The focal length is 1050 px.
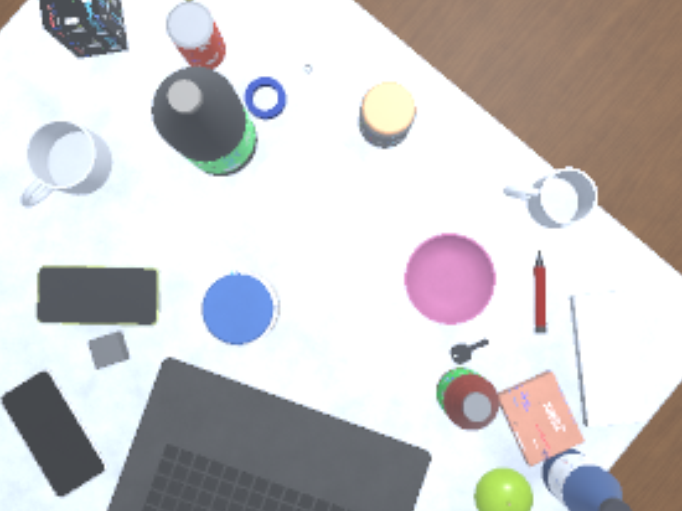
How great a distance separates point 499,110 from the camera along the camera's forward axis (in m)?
2.06

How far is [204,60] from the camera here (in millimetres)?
1217

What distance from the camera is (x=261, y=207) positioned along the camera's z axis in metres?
1.26

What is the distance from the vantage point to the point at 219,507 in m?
1.25

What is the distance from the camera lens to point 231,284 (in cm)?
117.7

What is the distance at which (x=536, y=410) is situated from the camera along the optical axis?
1240mm

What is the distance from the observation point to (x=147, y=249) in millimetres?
1272

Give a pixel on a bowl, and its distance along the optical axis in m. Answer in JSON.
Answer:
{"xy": [450, 279], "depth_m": 1.269}

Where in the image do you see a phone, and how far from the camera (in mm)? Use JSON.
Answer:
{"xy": [53, 432], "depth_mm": 1259}

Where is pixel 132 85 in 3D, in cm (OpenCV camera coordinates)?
(-25.6, -20.9, 127.7)

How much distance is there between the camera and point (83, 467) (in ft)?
4.13
